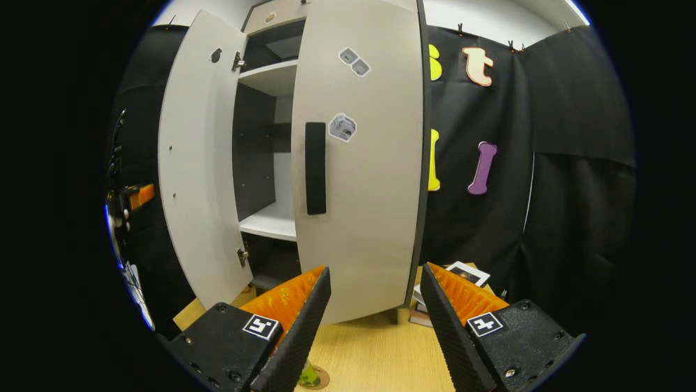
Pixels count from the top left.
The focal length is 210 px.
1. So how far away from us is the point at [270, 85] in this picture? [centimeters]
51.6 centimeters
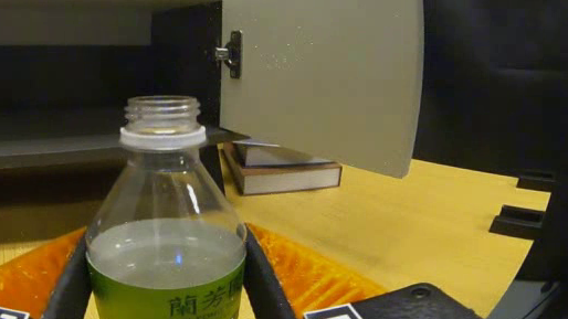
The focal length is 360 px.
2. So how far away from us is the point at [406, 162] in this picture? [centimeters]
26.8 centimeters
